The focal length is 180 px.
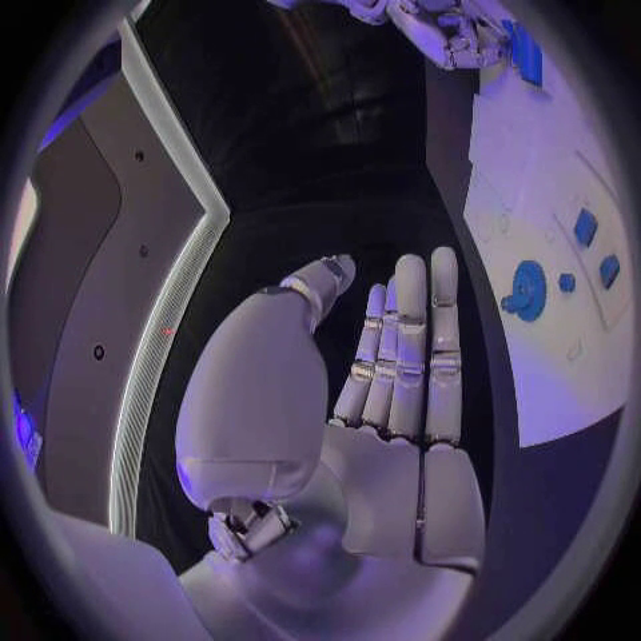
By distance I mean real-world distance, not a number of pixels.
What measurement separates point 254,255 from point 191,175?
1241 mm

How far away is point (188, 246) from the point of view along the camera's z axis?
1342mm

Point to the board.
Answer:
(533,175)

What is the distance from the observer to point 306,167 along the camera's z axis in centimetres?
108.8

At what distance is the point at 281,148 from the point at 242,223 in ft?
2.112

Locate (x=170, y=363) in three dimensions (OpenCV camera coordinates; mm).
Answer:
(-1197, 268, 1116)

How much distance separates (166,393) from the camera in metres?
1.020

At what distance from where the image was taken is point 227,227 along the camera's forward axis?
5.157ft

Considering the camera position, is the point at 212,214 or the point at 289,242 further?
the point at 212,214

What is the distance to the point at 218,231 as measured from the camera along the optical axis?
157.0 cm

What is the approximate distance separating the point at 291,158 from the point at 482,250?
1.281 meters

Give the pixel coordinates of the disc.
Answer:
[529,289]

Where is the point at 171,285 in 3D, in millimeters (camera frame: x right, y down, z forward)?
(-1274, -245, 1209)

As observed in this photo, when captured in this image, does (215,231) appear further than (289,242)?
Yes

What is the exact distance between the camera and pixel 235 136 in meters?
1.102

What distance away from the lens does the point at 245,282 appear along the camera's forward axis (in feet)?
3.581

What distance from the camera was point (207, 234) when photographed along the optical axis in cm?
148.7

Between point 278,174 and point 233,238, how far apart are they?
0.587m
